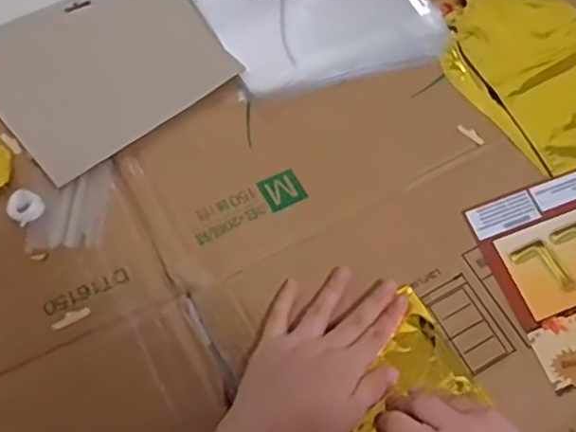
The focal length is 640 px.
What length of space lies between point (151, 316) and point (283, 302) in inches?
4.00

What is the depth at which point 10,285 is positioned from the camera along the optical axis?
0.52 m

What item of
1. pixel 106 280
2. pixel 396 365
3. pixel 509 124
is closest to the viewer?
pixel 396 365

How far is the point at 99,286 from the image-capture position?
0.52 m

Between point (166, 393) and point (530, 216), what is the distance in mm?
320

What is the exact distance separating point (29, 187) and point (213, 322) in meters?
0.20

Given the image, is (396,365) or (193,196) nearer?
(396,365)

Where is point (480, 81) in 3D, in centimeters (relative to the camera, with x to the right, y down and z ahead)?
(18.4, -12.8, 59.5)

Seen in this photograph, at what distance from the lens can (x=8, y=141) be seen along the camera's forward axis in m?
0.59

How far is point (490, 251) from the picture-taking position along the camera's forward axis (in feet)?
1.67

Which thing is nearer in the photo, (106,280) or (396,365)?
(396,365)

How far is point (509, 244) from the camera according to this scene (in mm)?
511

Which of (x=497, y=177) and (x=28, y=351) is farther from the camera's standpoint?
(x=497, y=177)

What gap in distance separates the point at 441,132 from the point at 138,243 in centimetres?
28.0

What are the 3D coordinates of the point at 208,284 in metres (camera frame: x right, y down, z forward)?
(-0.061, 0.054, 0.512)

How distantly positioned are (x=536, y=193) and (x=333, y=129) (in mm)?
188

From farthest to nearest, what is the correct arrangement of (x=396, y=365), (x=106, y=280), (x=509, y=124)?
1. (x=509, y=124)
2. (x=106, y=280)
3. (x=396, y=365)

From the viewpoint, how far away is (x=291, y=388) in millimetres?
425

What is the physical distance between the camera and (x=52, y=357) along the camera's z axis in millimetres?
490

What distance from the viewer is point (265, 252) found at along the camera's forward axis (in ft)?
1.72

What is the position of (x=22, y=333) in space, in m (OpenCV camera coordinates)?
(-0.196, 0.087, 0.500)

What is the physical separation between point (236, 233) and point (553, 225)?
0.27 metres

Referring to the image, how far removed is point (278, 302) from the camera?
489 mm
